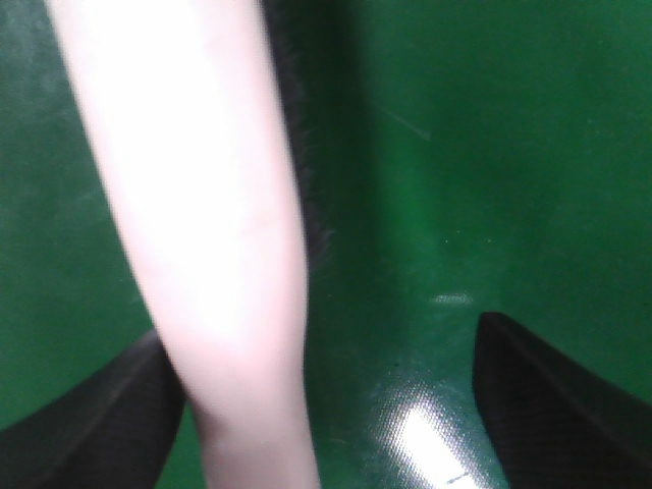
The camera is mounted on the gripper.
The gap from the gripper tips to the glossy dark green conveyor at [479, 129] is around 81 mm.
